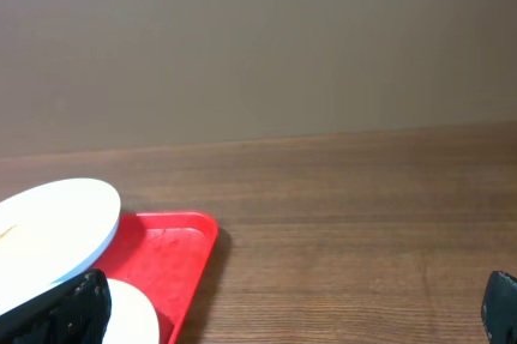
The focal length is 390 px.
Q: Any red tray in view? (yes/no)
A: Yes
